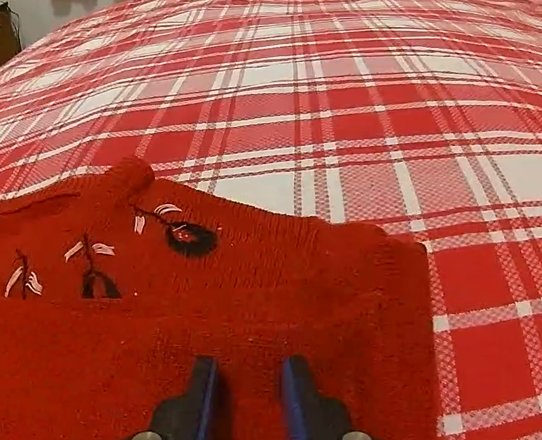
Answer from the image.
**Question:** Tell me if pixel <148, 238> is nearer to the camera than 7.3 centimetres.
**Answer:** No

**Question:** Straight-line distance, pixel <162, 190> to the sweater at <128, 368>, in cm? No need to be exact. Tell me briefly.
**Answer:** Pixel <162, 190> and the sweater at <128, 368> are 11 centimetres apart.

